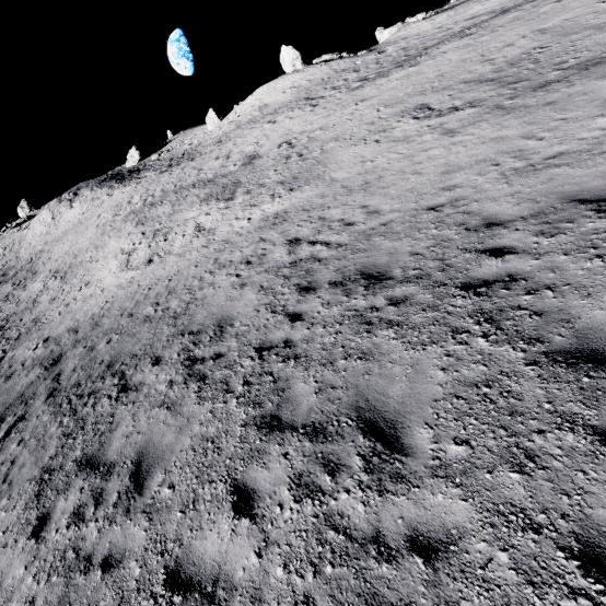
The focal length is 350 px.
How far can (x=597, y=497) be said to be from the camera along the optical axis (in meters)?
2.78

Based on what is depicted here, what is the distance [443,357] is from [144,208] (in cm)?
3336

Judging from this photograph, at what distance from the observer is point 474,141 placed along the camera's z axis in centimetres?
1158

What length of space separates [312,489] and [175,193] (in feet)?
104

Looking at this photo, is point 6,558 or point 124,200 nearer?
point 6,558

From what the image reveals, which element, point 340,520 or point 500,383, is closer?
point 340,520

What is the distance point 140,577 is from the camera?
4.07 m

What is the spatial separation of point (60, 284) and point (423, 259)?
2673 cm

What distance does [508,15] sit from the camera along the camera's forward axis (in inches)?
905

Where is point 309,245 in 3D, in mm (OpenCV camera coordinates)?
(199, -1807, 11247)

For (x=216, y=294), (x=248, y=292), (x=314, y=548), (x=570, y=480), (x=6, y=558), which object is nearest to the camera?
(x=570, y=480)

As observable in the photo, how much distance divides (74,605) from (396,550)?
4092 mm

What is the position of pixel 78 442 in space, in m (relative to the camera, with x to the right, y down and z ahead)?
(-4.88, 3.04, 7.48)

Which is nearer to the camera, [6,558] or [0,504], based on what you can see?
[6,558]

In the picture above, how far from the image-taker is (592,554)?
251 cm

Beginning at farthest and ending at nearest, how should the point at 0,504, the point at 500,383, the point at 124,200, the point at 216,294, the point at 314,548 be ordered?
the point at 124,200 → the point at 216,294 → the point at 0,504 → the point at 500,383 → the point at 314,548

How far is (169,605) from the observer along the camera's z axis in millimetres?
3628

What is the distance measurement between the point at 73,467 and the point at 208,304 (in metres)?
5.56

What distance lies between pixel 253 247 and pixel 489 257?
914 centimetres

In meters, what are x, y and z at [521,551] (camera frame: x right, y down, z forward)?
(1.76, 2.00, 2.70)

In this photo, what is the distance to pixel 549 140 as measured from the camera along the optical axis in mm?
9213

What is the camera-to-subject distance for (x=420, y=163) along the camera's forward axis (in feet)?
40.5

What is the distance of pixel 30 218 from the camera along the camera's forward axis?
5266 cm
